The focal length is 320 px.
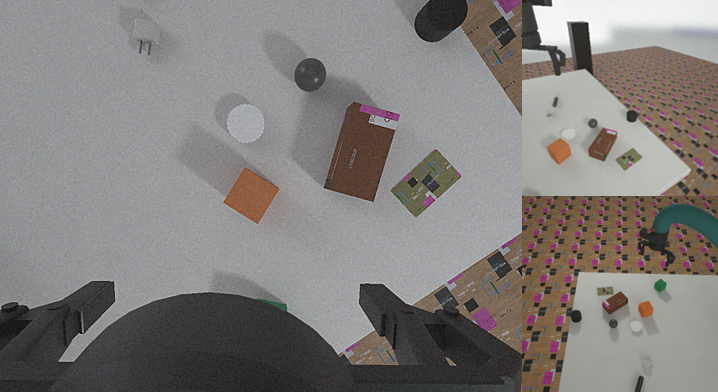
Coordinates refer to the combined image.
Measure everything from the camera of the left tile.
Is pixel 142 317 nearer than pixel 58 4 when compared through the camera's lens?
Yes

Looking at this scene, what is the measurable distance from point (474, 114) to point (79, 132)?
565 millimetres

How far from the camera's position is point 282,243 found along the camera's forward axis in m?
0.46

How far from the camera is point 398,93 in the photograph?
443 millimetres

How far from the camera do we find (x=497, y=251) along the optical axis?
4.562ft

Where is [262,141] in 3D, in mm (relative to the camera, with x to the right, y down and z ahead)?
(3, -78, 455)

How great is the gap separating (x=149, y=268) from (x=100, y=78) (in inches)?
11.34

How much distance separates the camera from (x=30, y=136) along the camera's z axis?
1.532 ft

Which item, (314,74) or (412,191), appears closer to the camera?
(314,74)

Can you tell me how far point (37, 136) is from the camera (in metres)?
0.47

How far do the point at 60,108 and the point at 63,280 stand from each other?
25.8 centimetres

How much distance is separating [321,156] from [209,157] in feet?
0.53

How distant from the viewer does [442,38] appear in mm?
428

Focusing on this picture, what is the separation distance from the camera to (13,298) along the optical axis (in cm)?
48.7

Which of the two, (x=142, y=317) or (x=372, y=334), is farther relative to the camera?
(x=372, y=334)

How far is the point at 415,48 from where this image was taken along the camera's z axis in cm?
43.7

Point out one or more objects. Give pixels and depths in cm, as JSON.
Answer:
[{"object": "charger", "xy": [146, 33], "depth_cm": 43.1}, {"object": "cube", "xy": [251, 195], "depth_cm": 40.8}, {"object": "card", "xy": [426, 183], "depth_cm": 44.9}, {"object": "cylinder", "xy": [440, 18], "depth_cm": 40.0}, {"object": "box", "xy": [361, 151], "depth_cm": 41.1}, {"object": "ball", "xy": [310, 74], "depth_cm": 40.4}]

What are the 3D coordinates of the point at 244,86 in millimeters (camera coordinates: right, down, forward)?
(-24, -156, 450)
